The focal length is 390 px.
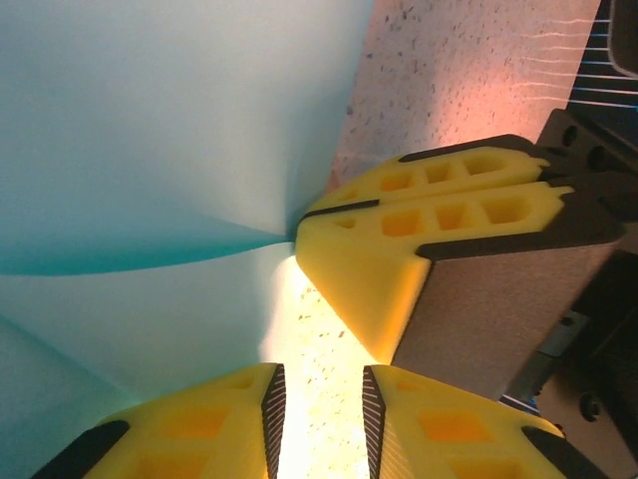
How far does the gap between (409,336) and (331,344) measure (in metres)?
0.070

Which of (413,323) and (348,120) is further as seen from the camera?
(348,120)

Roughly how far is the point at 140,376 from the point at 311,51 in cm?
8.7

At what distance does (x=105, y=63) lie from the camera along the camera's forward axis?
61mm

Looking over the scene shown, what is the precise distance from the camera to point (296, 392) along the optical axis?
0.146 m

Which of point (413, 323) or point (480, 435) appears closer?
point (480, 435)

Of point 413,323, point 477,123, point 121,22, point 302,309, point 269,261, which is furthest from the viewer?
point 477,123

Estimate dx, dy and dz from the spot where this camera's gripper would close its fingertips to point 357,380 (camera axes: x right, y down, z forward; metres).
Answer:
(0.018, 0.037, 0.102)

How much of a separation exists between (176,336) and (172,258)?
2.0cm

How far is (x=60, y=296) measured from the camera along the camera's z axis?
66mm

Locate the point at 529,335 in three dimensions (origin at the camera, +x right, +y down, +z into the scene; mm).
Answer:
(48, 22, 88)

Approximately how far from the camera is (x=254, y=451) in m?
0.065

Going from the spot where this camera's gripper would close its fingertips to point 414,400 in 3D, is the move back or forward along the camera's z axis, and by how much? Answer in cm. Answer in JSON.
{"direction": "back", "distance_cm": 2.4}

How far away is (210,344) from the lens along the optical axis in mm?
100

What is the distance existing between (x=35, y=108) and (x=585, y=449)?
134 mm

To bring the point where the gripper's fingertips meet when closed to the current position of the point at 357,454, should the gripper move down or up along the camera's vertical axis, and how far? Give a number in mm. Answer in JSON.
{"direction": "down", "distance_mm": 95}

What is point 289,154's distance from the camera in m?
0.103

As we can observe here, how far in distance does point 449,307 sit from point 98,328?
0.236 ft

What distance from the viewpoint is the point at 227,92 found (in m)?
0.081

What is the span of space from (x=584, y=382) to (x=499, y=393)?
21 mm

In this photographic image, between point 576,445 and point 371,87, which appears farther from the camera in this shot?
point 371,87

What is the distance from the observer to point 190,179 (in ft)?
0.264

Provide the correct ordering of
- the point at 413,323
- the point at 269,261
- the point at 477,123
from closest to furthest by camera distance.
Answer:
the point at 413,323 → the point at 269,261 → the point at 477,123

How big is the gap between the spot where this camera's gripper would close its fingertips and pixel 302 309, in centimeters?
4.1

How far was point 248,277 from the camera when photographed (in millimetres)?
105

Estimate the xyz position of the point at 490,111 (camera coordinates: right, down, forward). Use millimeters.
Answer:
(109, -81, 244)

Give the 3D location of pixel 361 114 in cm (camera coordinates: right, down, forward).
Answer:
(1.4, -4.0, 12.5)
